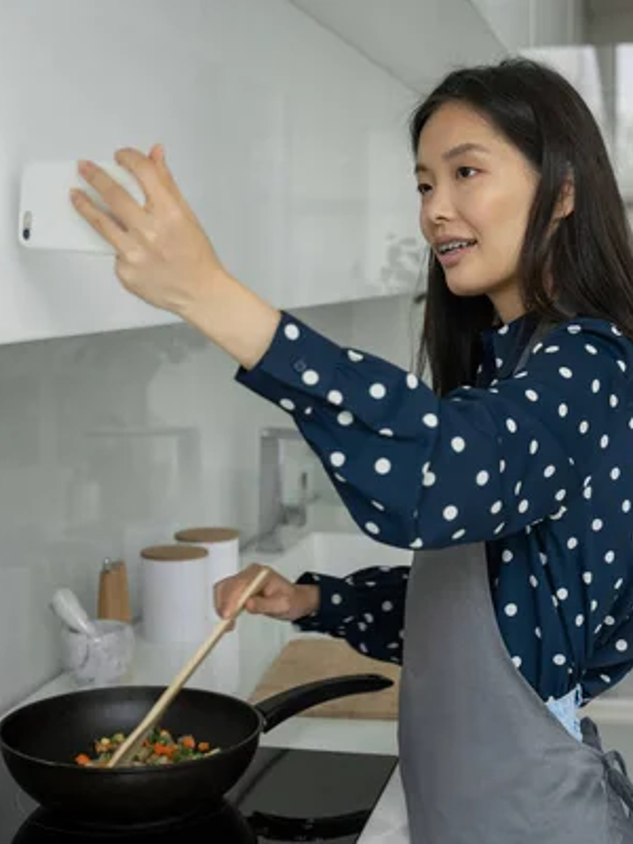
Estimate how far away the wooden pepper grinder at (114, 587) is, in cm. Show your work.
Endpoints: (115, 559), (115, 620)
Actual span ≈ 8.2 cm
Apparent span = 620 - 559 = 61 px
Focal length ≈ 1430 px
Distance from the camera = focal length * actual span / apparent span = 1430 * 8.2 / 61 = 192.2 cm
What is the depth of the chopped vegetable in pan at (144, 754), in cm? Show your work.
Endpoints: (72, 760), (217, 747)
Actual span ≈ 14.1 cm
Apparent span = sqrt((217 - 72)^2 + (760 - 747)^2) = 146 px
Distance from the camera = focal length * actual span / apparent span = 1430 * 14.1 / 146 = 138.1 cm
